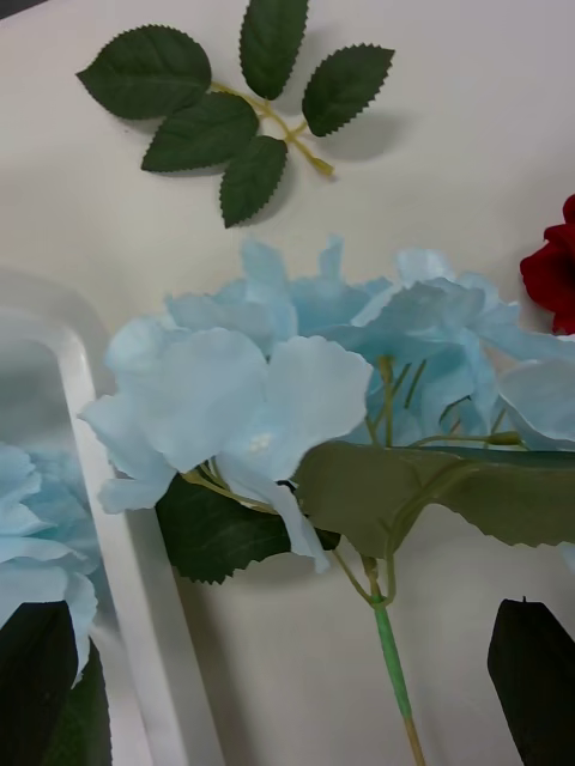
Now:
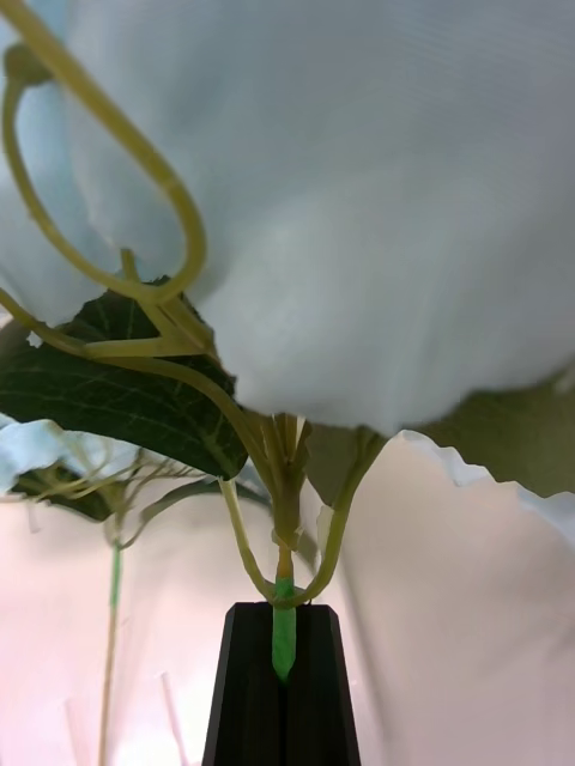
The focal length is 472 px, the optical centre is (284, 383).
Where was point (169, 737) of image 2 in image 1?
out of view
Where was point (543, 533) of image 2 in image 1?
out of view
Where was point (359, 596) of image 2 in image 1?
out of view
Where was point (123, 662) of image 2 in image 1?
out of view
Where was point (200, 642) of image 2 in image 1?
out of view
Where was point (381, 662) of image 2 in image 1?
out of view
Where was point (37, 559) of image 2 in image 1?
out of view
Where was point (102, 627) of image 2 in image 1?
out of view
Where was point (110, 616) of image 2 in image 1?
out of view
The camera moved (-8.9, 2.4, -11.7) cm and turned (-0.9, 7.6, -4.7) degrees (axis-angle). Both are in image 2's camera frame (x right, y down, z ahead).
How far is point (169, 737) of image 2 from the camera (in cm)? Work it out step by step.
Match in image 1: out of view, so can't triangulate
Depth by eye ≈ 28.5 cm
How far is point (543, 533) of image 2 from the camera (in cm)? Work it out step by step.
Match in image 1: out of view, so can't triangulate
Depth by eye ≈ 31.7 cm
